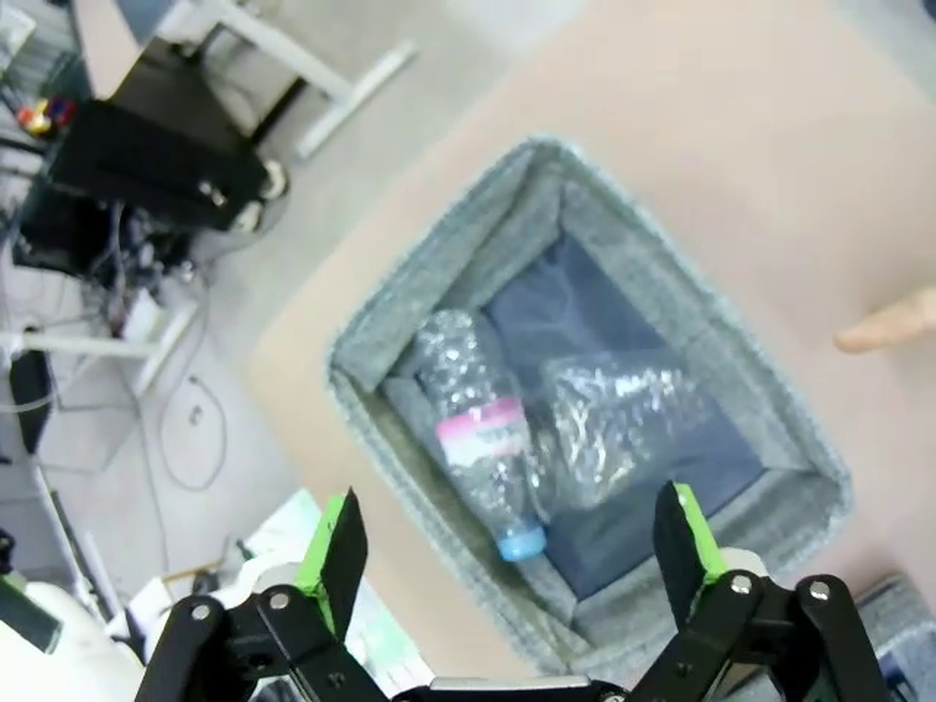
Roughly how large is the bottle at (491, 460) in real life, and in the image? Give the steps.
Actual size ≈ 17.5 cm
Endpoints: (447, 310), (521, 560)
Size in pixels = √((521 - 447)² + (560 - 310)²) = 261 px
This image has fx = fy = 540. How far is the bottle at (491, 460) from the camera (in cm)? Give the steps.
Distance = focal length · actual size / size in pixels = 540 · 17.5 / 261 = 36.2 cm
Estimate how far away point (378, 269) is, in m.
0.433
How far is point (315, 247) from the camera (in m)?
1.520
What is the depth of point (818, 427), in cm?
23.0
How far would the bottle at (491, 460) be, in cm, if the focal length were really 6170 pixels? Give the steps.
Distance = focal length · actual size / size in pixels = 6170 · 17.5 / 261 = 413.7 cm
